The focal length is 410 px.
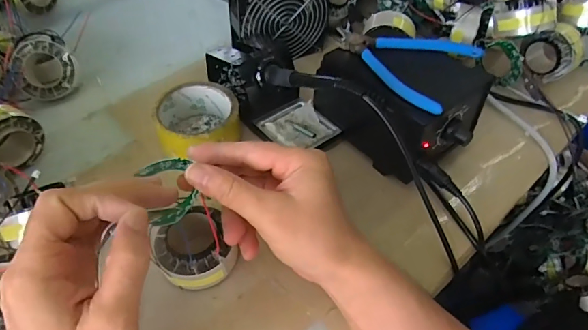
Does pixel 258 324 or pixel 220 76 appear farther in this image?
pixel 220 76

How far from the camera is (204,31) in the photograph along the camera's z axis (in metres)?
0.602

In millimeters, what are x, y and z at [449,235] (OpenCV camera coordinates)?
(149, 68, 395)

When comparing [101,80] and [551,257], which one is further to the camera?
[551,257]

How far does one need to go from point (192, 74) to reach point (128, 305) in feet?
1.185

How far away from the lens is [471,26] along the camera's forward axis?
50.6 centimetres

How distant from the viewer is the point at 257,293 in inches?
13.50

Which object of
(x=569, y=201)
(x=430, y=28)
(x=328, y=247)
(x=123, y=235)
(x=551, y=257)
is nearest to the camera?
(x=123, y=235)

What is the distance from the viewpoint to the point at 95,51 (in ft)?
1.965

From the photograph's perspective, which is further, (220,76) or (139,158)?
(220,76)

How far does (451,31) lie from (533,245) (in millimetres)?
460

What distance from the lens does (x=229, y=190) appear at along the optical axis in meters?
0.280

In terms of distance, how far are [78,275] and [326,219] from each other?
6.07 inches

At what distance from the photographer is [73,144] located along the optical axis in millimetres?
449

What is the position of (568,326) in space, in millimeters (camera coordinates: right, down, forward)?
(352, 207, 529)

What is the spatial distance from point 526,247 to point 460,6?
47.6 cm

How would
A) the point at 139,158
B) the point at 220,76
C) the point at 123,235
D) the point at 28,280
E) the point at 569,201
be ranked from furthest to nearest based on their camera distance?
1. the point at 569,201
2. the point at 220,76
3. the point at 139,158
4. the point at 123,235
5. the point at 28,280

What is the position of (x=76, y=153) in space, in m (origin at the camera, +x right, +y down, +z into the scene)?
(-0.231, -0.013, 0.440)

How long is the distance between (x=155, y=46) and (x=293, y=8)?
0.220 meters

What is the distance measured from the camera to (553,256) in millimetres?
699

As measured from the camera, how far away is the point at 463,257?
0.382 m

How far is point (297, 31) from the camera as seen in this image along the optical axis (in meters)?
0.519

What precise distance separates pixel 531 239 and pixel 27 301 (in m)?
0.800
